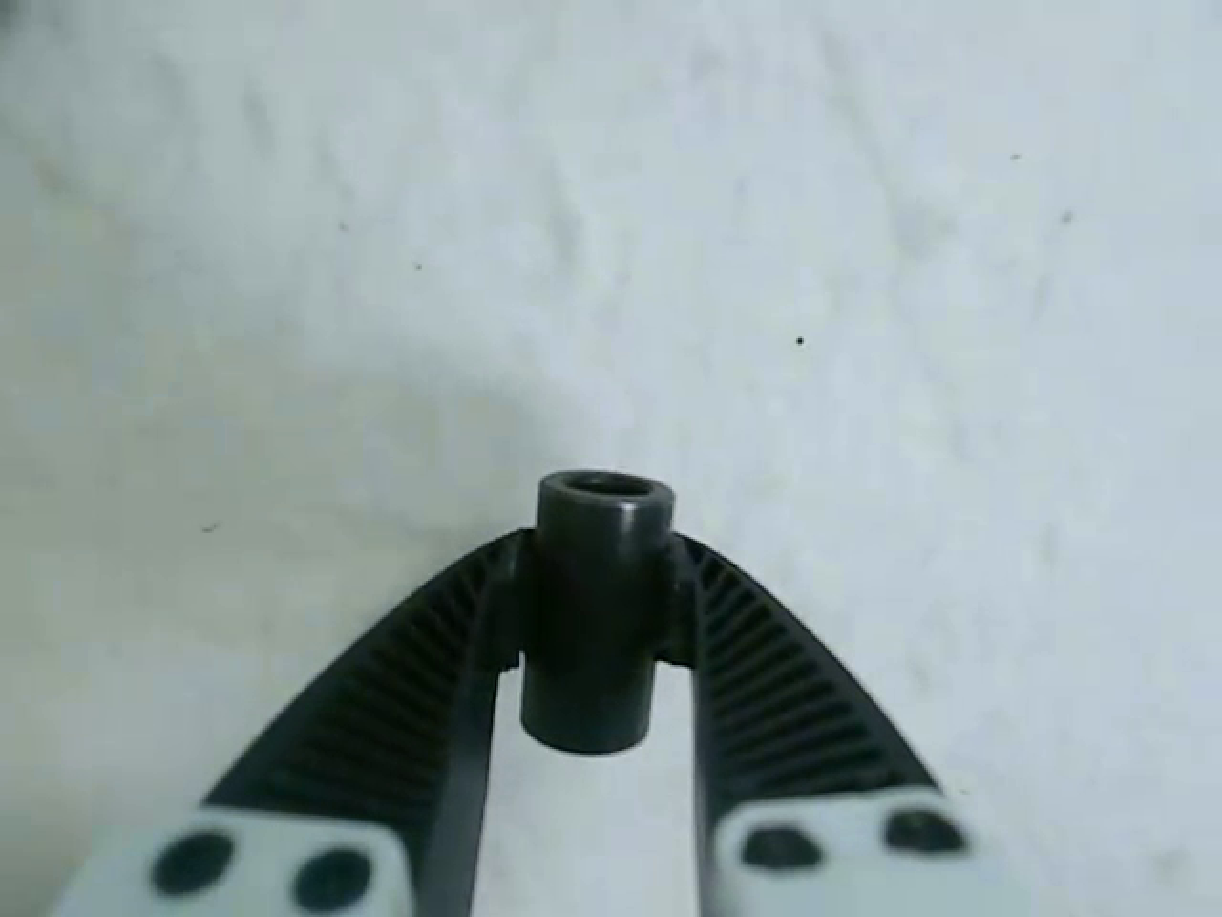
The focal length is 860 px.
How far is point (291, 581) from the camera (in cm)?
14.9
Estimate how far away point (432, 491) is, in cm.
15.0
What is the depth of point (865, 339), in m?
0.155
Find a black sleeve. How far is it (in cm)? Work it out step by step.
Position in the image: (602, 612)
Edges: (587, 754), (613, 472)
Size in the image = sqrt((613 - 587)**2 + (754 - 472)**2) = 283 px
Physical size ~ 4.1 cm
Distance = focal length * physical size / size in the image = 860 * 4.1 / 283 = 12.5 cm
